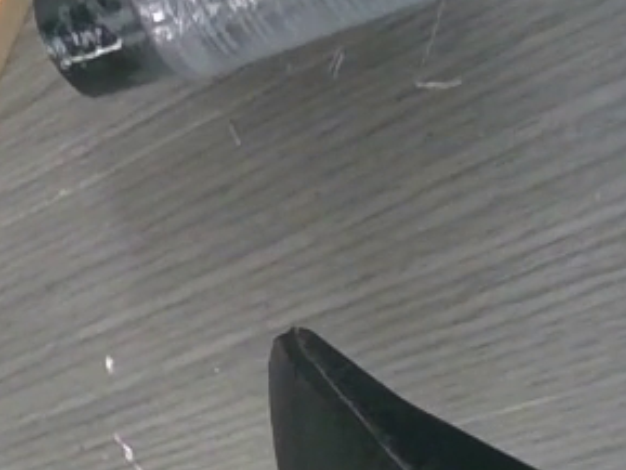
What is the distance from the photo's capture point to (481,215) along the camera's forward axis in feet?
0.606

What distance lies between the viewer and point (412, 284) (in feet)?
0.627

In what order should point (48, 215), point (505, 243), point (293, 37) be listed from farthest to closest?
1. point (48, 215)
2. point (505, 243)
3. point (293, 37)

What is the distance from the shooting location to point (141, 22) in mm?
157

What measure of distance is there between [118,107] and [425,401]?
8.8cm

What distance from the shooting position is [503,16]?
176 millimetres

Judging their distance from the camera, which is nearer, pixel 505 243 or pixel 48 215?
pixel 505 243

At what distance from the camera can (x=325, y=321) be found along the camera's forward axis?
0.648 ft

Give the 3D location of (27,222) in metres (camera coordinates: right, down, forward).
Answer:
(-0.066, -0.003, 0.209)

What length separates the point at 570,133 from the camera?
0.584 ft

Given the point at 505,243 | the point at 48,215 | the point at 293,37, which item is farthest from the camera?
the point at 48,215

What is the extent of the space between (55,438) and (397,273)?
0.094 metres

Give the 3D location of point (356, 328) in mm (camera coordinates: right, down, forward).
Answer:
(8, 19, 196)

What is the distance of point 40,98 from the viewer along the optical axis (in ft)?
0.661

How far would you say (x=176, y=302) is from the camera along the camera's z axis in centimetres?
20.5

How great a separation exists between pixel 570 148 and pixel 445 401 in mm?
55

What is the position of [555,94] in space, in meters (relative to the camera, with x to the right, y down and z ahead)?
(0.041, -0.025, 0.177)

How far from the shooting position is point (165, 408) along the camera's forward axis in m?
0.212

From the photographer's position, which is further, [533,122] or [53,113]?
[53,113]

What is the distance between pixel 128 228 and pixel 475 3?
0.276ft

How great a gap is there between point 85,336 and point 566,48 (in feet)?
0.385

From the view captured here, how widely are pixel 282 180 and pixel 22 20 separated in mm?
67
